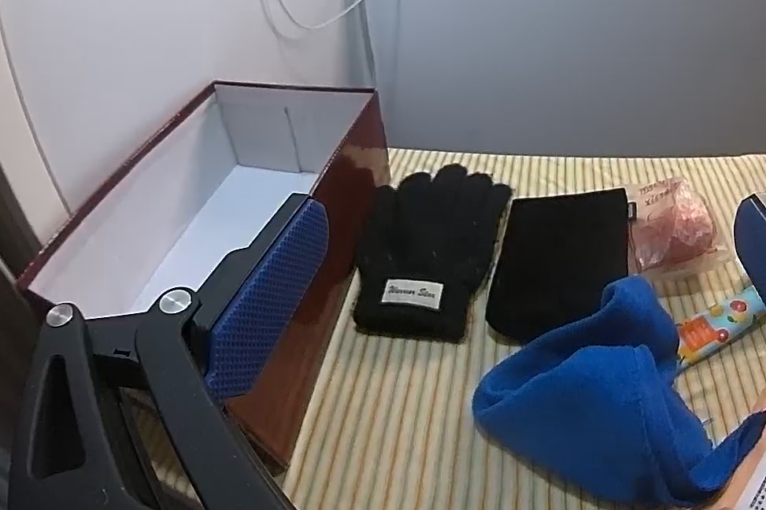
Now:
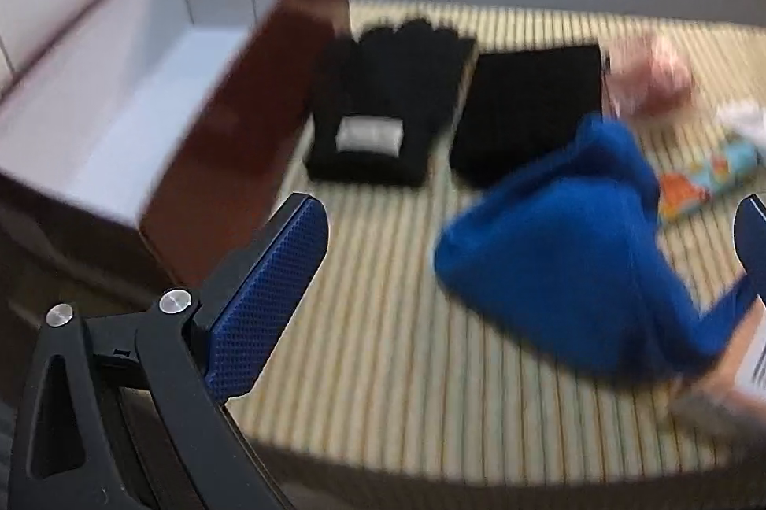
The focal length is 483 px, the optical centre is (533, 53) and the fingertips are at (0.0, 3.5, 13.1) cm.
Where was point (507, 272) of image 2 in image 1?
[537, 417]
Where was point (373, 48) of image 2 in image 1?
[412, 202]
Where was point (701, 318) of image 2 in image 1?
[712, 450]
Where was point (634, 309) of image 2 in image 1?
[646, 455]
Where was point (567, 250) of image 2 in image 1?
[590, 396]
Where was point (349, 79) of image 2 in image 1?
[391, 238]
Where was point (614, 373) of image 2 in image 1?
[632, 503]
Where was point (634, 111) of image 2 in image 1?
[657, 262]
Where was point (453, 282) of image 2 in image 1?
[489, 426]
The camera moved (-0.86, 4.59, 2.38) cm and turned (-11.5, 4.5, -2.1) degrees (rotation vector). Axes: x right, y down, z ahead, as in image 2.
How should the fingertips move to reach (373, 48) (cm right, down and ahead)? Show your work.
Same point in image 1: (412, 202)
Lens distortion: too large to triangulate
Depth: about 35.0 cm
Right of the camera: about -12.0 cm
Down from the camera: about -0.4 cm
Offset = (right, down, depth) - fingertips = (-12.0, -0.4, 35.0) - (0.0, 3.5, 13.1) = (-12.0, -3.9, 21.9) cm
Would closing now pinch that exact spot? no
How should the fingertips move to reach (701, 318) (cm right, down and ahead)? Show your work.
Same point in image 1: (712, 450)
Lens distortion: too large to triangulate
Depth: about 16.0 cm
Right of the camera: about 6.6 cm
Down from the camera: about 10.4 cm
Offset = (right, down, depth) - fingertips = (6.6, 10.4, 16.0) - (0.0, 3.5, 13.1) = (6.6, 6.9, 2.9) cm
Would closing now pinch that exact spot? no
